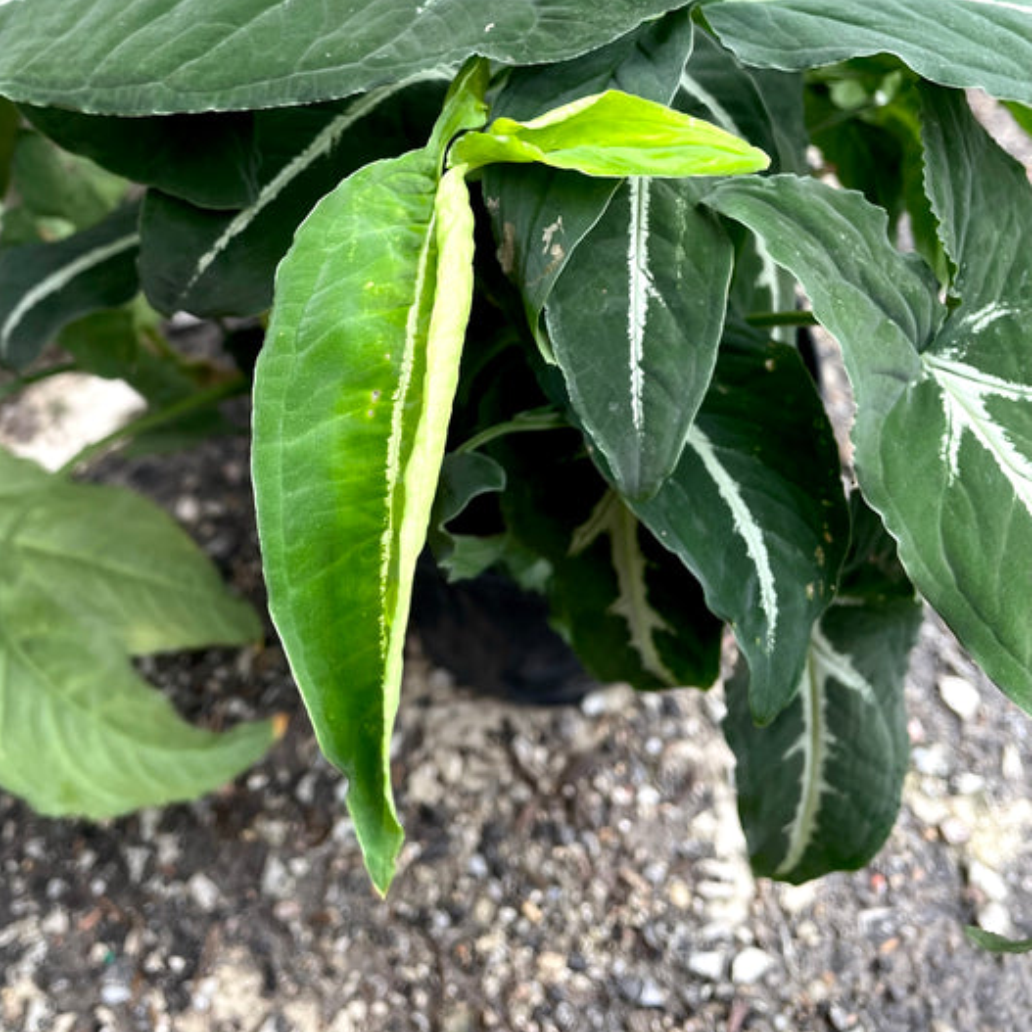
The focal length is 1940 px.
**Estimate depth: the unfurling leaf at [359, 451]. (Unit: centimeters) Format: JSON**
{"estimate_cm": 34.8}

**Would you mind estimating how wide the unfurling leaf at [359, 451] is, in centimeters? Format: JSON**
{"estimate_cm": 3.4}

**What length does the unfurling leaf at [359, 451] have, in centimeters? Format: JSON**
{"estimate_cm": 13.0}

